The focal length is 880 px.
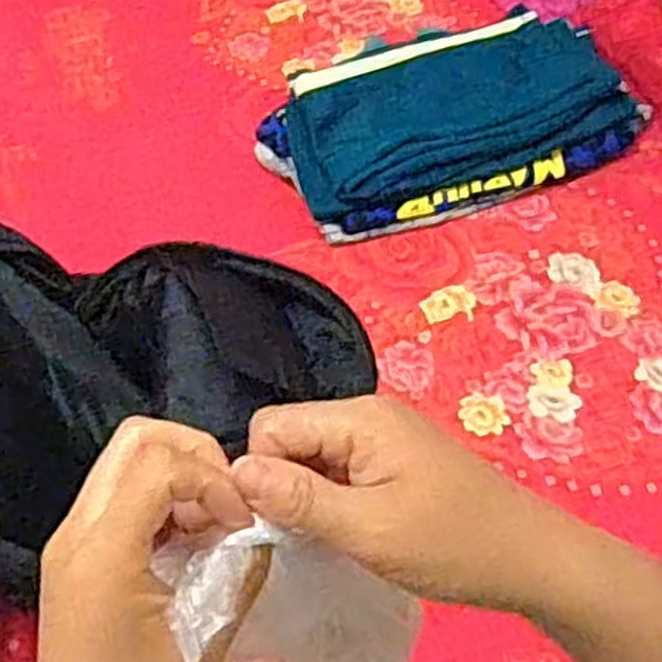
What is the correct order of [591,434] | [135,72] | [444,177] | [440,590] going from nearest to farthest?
[440,590], [591,434], [444,177], [135,72]

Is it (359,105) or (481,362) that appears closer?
(481,362)

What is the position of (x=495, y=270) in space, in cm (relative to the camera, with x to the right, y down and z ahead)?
(19.0, -7.3, 103.4)

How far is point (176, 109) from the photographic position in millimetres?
1204

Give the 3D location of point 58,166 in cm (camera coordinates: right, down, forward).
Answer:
(-35.8, -21.8, 112.2)

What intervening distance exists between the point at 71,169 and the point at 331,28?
1.444 feet

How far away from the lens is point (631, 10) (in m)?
1.120

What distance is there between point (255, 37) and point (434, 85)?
0.317 metres

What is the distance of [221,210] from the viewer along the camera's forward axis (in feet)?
3.575

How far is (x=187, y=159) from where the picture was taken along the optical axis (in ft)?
3.757

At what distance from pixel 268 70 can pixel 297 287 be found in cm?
58.4

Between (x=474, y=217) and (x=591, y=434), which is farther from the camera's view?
(x=474, y=217)

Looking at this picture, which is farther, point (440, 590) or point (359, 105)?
point (359, 105)

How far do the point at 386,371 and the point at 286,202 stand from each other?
0.850 feet

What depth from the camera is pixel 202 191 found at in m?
1.111

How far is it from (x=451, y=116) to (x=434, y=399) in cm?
37.0

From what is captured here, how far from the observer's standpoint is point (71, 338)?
811mm

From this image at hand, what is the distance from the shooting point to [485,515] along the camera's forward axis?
296 millimetres

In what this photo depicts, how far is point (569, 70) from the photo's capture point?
109.8 centimetres

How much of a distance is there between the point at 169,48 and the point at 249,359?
70.5 cm

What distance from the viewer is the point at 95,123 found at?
1186 millimetres

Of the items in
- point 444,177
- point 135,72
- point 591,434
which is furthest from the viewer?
point 135,72

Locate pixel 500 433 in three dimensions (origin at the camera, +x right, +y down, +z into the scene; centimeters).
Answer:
(17.1, 10.0, 93.1)
